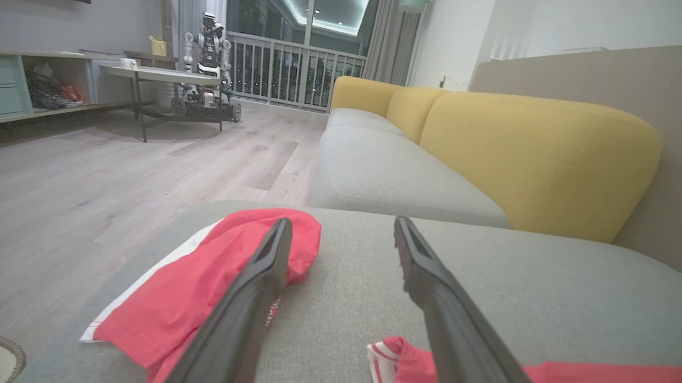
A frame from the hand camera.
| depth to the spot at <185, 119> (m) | 2.30 |
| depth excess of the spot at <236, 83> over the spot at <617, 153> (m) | 3.17 |
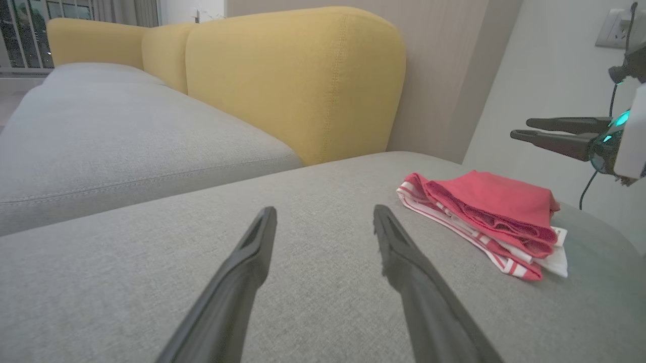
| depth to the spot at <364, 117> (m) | 0.66 |
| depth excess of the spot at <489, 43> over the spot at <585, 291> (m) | 0.41 |
